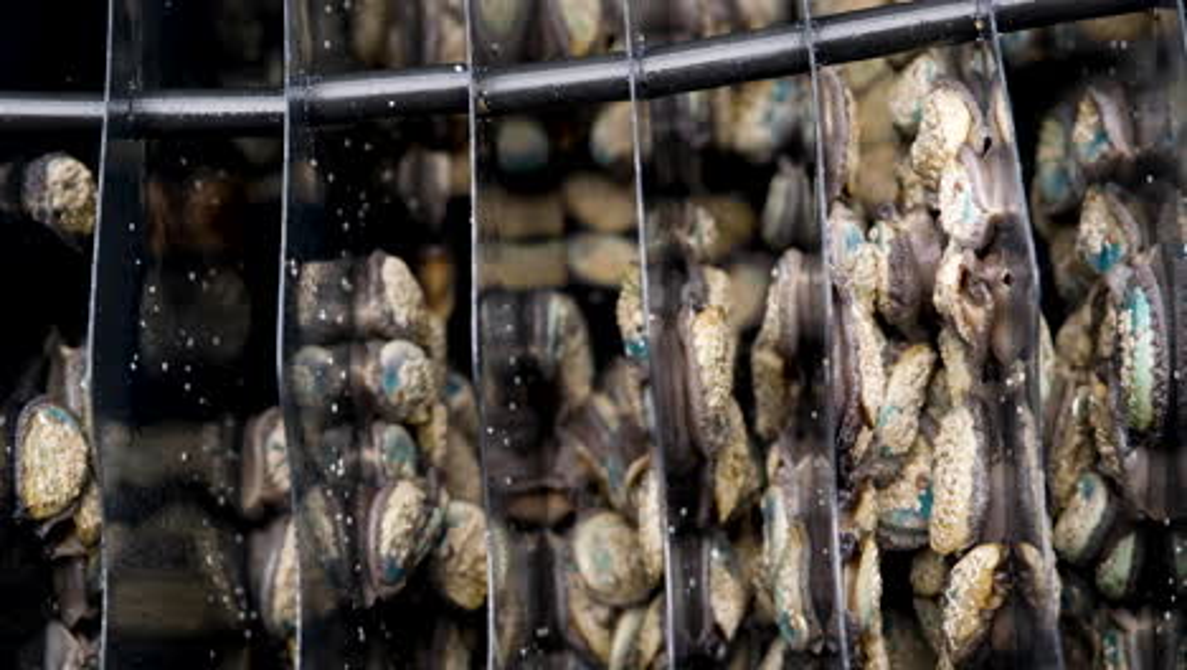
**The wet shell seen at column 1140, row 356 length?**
It's about 7.0 cm long.

